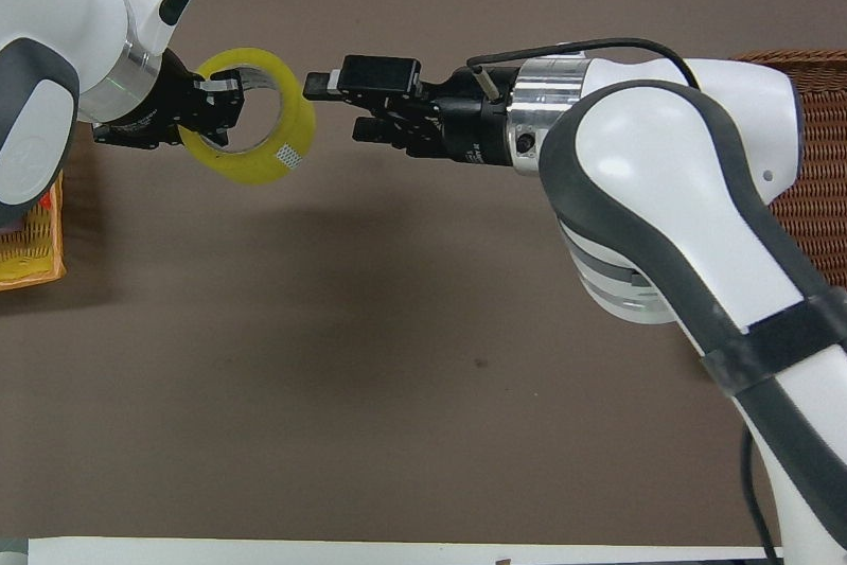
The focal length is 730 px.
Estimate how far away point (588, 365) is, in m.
0.838
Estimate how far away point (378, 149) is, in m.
0.854
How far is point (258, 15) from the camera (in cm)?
87.7
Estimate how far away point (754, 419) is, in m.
0.320
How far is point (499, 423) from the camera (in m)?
0.835
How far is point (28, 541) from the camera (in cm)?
81.2
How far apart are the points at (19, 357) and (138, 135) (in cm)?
43.2
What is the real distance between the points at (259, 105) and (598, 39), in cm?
41.3
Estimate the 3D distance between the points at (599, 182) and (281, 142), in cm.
30.8
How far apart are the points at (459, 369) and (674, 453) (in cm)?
26.2
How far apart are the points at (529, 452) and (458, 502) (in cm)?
9.9
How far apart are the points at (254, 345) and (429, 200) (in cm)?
26.3
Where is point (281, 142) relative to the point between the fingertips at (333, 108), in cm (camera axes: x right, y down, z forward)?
-4.3, 3.1, -1.7
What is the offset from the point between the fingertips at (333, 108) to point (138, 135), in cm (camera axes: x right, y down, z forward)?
-14.3, 3.1, -8.6
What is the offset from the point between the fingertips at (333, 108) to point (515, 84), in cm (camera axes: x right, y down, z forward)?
13.1, -0.2, -11.6
